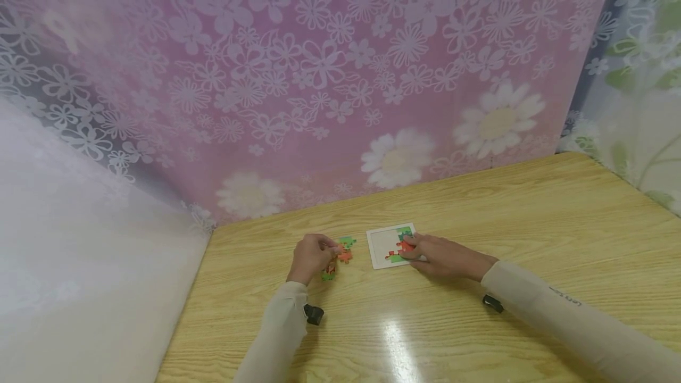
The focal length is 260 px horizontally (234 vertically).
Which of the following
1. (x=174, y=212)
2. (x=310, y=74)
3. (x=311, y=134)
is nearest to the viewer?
(x=310, y=74)

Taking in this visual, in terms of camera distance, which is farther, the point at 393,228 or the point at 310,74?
the point at 393,228

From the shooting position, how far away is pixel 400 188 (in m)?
0.683

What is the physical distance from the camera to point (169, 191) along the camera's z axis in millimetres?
617

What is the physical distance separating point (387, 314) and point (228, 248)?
1.483 feet

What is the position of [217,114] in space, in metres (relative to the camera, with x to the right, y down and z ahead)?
(-0.226, -0.167, 0.496)

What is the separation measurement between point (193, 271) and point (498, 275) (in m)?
0.656

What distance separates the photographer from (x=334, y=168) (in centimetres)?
62.7

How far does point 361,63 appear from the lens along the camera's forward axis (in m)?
0.447

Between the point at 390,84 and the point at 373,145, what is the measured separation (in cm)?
14.9

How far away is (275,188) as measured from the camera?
0.669 metres

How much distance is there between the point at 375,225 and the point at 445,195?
0.627 ft

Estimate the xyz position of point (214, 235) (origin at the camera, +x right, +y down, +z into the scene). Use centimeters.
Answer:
(-34.3, 14.2, 73.8)

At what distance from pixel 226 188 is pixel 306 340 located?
43.1 cm

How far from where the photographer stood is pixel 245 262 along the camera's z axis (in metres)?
0.641

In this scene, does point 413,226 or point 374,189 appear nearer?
point 413,226

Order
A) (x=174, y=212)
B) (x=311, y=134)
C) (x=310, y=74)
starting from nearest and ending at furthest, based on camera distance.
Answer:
(x=310, y=74) < (x=311, y=134) < (x=174, y=212)

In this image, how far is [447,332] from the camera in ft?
1.361

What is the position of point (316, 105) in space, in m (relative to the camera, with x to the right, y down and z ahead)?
(-0.033, -0.186, 0.496)

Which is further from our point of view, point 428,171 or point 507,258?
point 428,171

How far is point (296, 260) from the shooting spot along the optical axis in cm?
48.8

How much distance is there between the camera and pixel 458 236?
1.765 feet

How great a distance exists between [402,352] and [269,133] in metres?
0.506
